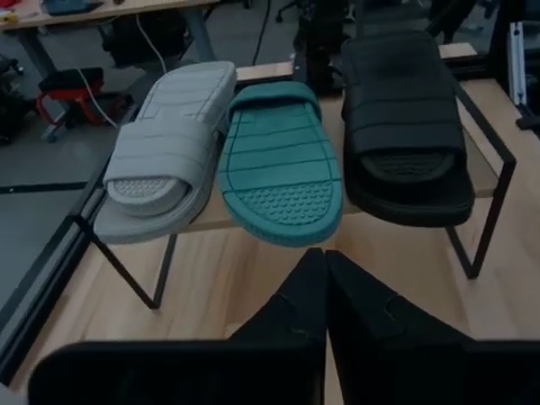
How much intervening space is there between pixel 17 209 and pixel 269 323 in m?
2.902

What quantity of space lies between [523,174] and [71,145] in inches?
122.72

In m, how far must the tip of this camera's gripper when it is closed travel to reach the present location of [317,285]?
0.031

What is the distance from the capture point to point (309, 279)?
8.2cm

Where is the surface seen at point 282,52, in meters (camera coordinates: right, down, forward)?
(0.116, -1.301, 3.160)

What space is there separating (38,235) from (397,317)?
101.66 inches

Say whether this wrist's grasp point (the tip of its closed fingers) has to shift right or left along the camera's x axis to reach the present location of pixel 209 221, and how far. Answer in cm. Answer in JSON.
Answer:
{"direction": "left", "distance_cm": 7.7}

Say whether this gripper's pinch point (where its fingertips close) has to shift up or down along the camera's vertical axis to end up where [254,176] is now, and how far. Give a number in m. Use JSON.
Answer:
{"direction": "up", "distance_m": 0.043}

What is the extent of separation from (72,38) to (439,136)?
408.2cm

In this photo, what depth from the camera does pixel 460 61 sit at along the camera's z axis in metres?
0.786

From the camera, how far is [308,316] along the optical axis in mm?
65

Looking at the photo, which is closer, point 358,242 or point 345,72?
point 345,72

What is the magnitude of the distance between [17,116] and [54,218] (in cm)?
156.2

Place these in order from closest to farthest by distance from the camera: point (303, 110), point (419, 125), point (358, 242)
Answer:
point (419, 125) → point (303, 110) → point (358, 242)

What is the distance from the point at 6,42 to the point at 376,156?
4.456 m

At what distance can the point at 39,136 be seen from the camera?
10.288 ft

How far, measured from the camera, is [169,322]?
0.475 metres

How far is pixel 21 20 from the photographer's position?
7.743ft

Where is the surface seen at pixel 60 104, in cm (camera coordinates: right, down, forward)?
(-172.1, -80.9, 308.4)

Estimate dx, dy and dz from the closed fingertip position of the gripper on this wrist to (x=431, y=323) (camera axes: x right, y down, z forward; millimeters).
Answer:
(11, 1, -48)

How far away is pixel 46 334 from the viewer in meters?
0.492

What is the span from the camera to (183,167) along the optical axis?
1.203ft

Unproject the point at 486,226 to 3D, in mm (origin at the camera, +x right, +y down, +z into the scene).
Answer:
(223, 25, 361)

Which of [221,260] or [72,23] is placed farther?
[72,23]

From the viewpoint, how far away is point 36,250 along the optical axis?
2.143 meters

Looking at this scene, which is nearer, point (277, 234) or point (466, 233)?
point (277, 234)

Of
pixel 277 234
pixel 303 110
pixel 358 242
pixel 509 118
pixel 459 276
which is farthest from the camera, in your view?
pixel 509 118
